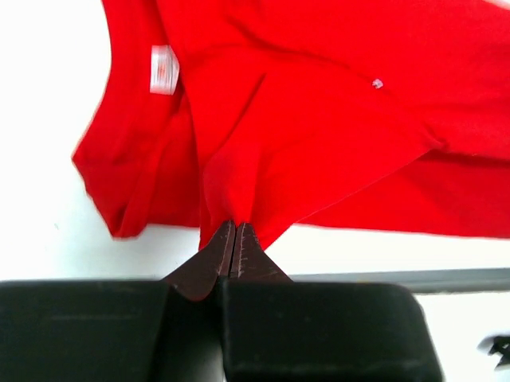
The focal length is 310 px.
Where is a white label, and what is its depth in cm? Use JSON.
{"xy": [163, 63], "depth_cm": 20.9}
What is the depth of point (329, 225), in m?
0.286
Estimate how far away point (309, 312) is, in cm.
3.2
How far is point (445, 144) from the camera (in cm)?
26.8
